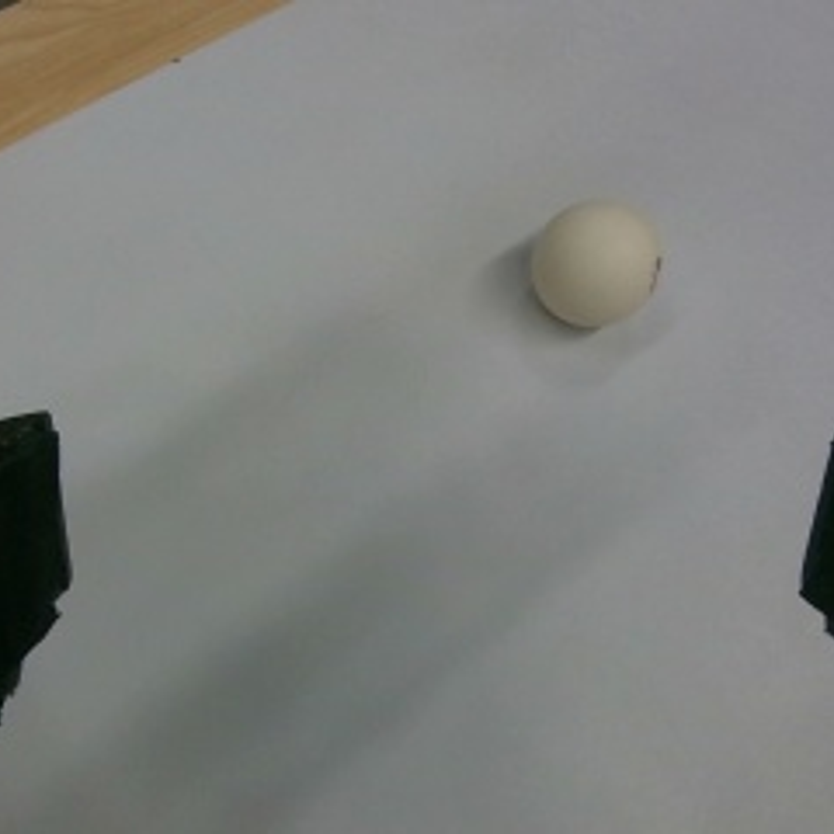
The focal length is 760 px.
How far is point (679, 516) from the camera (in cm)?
23.0
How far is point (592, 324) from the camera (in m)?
0.24
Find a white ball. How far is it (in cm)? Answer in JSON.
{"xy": [595, 262], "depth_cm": 22.7}
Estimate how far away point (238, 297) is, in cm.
25.9
